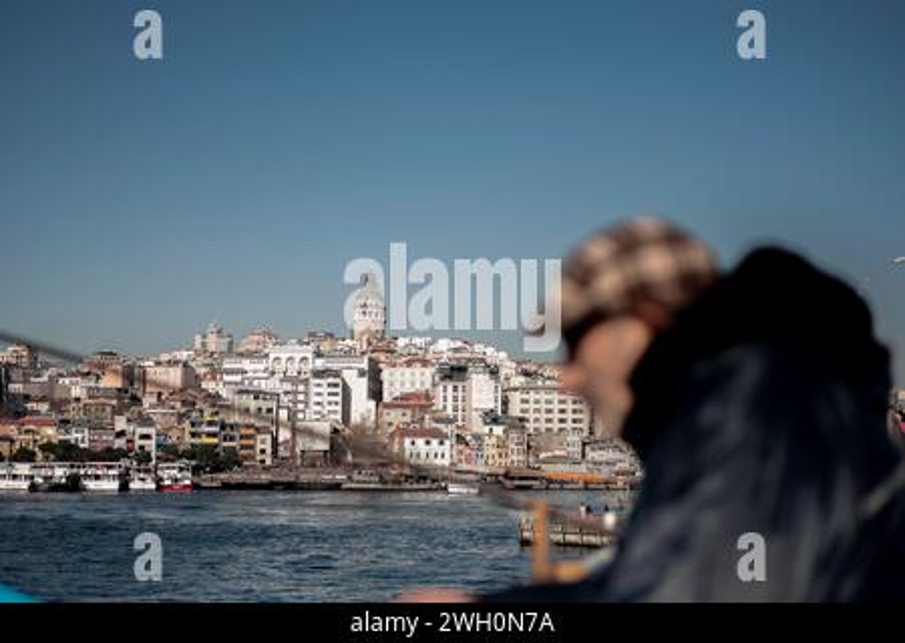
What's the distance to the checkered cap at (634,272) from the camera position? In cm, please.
Estimated at 344.3 cm.
